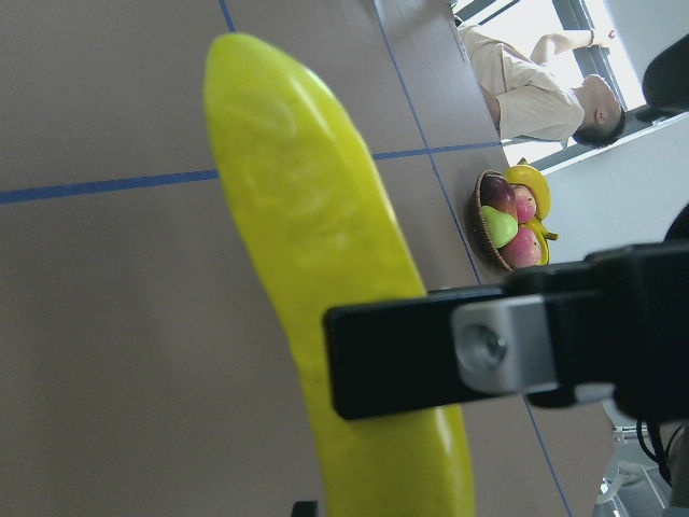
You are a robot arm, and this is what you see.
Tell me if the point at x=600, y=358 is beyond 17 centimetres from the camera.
no
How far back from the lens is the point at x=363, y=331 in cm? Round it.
Roughly 11 centimetres from the viewpoint.
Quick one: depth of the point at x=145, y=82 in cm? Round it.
Looks like 51 centimetres.
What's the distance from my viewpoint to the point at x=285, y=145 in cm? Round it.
The point at x=285, y=145 sits about 14 centimetres away.
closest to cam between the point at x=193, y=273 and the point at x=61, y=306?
The point at x=61, y=306 is in front.
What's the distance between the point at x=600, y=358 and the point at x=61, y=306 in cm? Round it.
My estimate is 40 centimetres.
